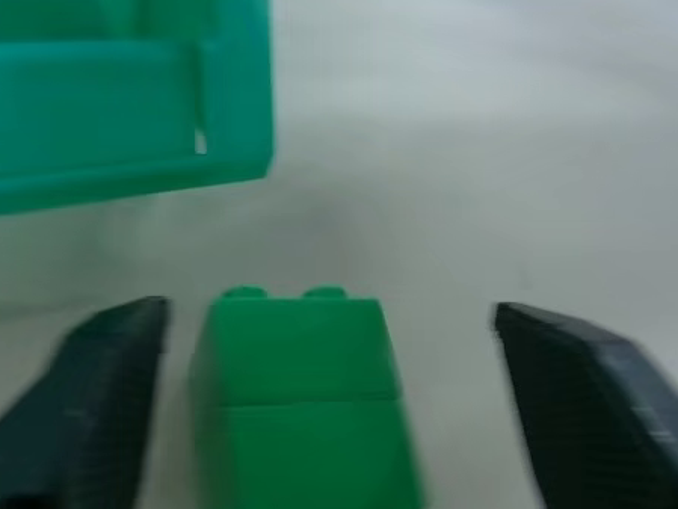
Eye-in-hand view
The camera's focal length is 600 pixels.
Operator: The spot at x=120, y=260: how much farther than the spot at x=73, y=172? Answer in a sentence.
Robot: I'd say 2.5cm.
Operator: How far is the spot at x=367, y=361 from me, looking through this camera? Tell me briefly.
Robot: Close to 10.7cm.
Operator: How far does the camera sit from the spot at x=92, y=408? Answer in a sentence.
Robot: The depth is 6.4cm.
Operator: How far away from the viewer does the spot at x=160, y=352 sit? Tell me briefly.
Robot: Estimated at 9.7cm.
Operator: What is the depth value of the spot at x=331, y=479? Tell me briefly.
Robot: 9.3cm.
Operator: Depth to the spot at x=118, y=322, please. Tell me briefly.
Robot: 8.4cm or so.
